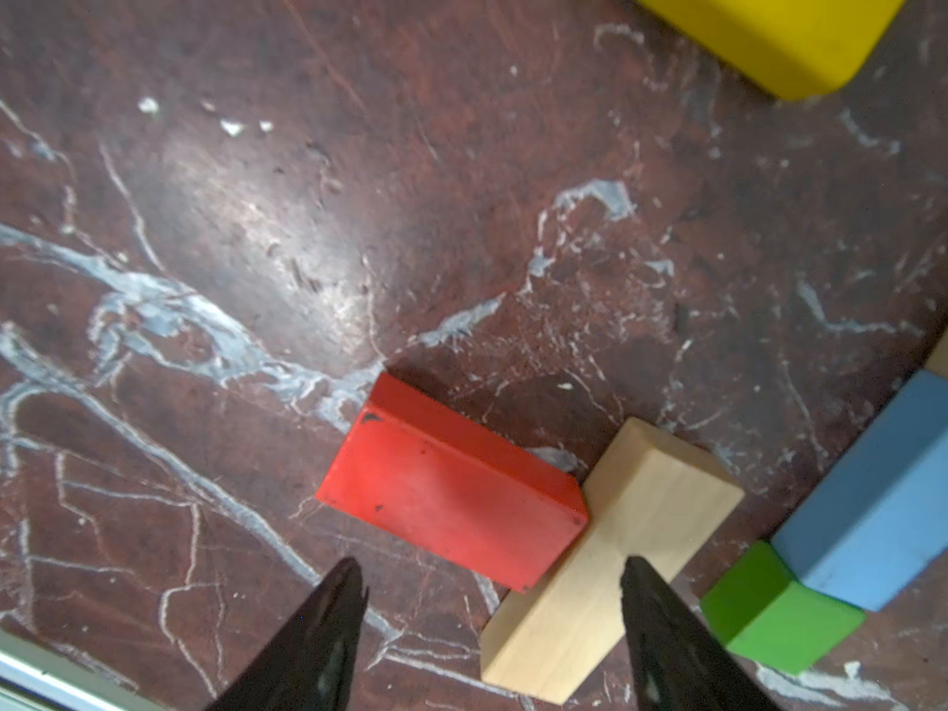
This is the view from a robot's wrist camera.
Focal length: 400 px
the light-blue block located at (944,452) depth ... 9.4 cm
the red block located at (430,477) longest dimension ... 6.0 cm
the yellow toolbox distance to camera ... 6.3 cm
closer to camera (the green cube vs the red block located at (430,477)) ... The red block
